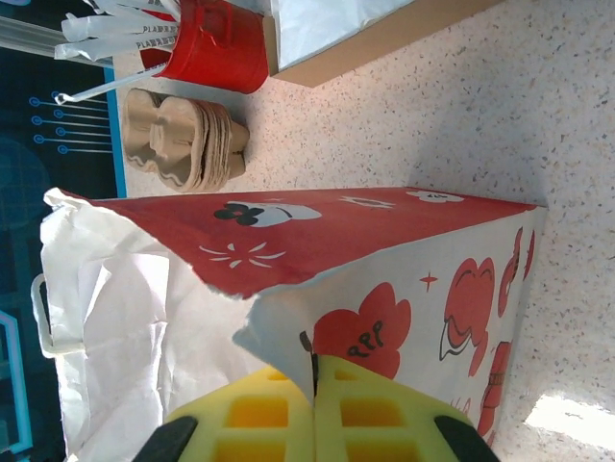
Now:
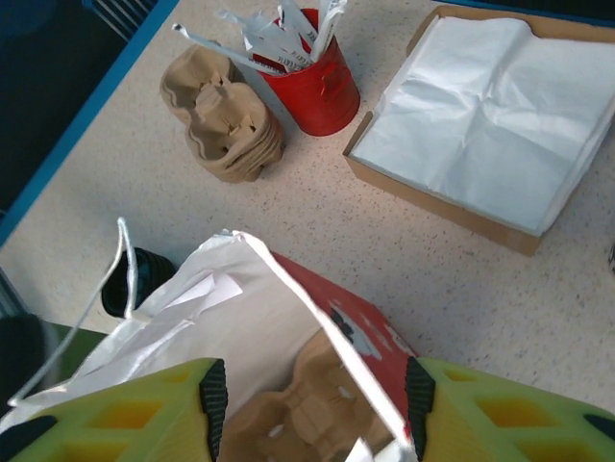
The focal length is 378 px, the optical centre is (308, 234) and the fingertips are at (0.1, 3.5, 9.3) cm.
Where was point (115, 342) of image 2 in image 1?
[73, 386]
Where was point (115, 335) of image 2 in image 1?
[66, 380]
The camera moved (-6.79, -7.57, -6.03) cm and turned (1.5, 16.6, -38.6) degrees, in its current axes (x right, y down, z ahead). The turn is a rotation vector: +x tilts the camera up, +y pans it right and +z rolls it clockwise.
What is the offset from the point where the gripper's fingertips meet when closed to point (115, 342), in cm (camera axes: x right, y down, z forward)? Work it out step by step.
Match in image 1: (73, 386)
Lens distortion: small
Corrected for the turn = (73, 386) rotated by (-1.5, -16.6, 38.6) degrees = (-184, 164)
Parallax in x = -184 - 115 = -299 px
Pixels from centre = -184 - 308 = -492 px
Depth = (focal length × move right - pixels from centre × move ahead) / parallax = (378 × (-6.79) - (-492) × (-6.03)) / (-299) = (-2566.62 - 2966.76) / (-299) = -5533.38 / (-299) = 18.5 cm
Right of the camera ≈ -9.6 cm
Down from the camera ≈ 5.3 cm
From the fingertips = (right, down, depth) - fingertips = (-9.6, 5.3, 18.5) - (0.1, 3.5, 9.3) = (-9.7, 1.8, 9.2) cm
Between the fingers? no
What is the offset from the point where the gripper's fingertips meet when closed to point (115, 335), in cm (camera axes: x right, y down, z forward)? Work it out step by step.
Match in image 1: (66, 380)
Lens distortion: small
Corrected for the turn = (66, 380) rotated by (-1.5, -16.6, 38.6) degrees = (-188, 152)
Parallax in x = -188 - 115 = -303 px
Pixels from centre = -188 - 308 = -496 px
Depth = (focal length × move right - pixels from centre × move ahead) / parallax = (378 × (-6.79) - (-496) × (-6.03)) / (-303) = (-2566.62 - 2990.88) / (-303) = -5557.5 / (-303) = 18.3 cm
Right of the camera ≈ -9.5 cm
Down from the camera ≈ 4.9 cm
From the fingertips = (right, down, depth) - fingertips = (-9.5, 4.9, 18.3) - (0.1, 3.5, 9.3) = (-9.6, 1.4, 9.0) cm
Between the fingers? no
